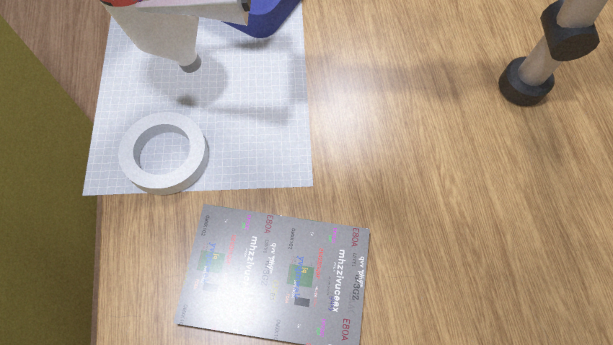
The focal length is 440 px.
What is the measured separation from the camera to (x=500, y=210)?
59.0 cm

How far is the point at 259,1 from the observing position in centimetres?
72.0

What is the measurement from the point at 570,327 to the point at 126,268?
21.63 inches

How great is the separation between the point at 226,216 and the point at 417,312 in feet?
0.868

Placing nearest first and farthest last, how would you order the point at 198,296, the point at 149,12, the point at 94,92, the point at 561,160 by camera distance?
the point at 149,12, the point at 198,296, the point at 561,160, the point at 94,92

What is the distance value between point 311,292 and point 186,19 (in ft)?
1.155

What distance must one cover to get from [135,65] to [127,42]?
0.047m

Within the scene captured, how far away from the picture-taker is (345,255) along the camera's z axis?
0.545 metres

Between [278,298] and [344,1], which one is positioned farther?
[344,1]

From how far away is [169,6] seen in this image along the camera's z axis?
43.0 cm

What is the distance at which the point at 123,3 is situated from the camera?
44.6 cm

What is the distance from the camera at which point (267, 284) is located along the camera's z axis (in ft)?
1.733

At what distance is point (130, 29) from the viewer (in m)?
0.486

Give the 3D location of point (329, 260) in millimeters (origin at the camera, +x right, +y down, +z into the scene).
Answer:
(29, 109, 542)

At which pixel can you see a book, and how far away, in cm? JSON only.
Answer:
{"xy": [276, 278], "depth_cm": 53.1}

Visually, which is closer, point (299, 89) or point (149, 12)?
point (149, 12)

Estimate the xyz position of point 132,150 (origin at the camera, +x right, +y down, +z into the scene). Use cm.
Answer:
(-23.3, -2.9, 58.5)

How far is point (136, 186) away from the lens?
58.8 centimetres
